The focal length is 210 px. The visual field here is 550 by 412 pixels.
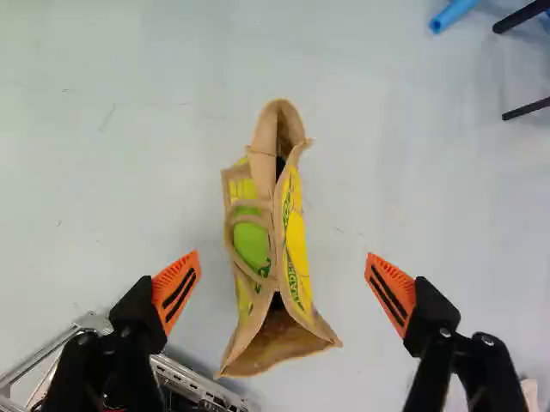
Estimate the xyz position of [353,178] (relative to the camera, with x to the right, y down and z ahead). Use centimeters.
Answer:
(23.4, -12.2, 68.8)

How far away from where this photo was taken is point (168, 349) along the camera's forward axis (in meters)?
0.61

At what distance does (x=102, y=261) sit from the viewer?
1.885 feet

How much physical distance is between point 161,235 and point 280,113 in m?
0.49

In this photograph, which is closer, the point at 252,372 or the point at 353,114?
the point at 252,372

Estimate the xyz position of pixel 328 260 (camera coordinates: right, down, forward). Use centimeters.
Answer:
(15.0, 15.4, 68.6)

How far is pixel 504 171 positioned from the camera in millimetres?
805

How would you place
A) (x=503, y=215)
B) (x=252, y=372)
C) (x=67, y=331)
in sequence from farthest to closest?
(x=503, y=215) → (x=67, y=331) → (x=252, y=372)

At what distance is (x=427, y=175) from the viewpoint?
738 mm

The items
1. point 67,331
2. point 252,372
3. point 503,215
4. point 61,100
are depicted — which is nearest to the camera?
point 252,372

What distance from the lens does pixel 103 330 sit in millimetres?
501

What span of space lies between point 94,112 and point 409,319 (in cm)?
81.0

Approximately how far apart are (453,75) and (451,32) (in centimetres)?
16.4

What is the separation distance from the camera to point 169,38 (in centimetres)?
57.6

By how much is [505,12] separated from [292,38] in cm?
94.1

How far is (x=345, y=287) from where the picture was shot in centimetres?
70.0

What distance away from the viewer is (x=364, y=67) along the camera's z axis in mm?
678

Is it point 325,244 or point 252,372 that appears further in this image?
point 325,244

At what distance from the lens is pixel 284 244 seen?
388 millimetres

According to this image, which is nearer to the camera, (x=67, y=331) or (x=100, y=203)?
(x=67, y=331)

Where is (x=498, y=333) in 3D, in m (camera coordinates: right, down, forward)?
(0.918, 0.509, 0.844)

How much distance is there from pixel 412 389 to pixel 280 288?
0.896 ft

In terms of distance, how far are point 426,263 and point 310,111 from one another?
2.232 ft
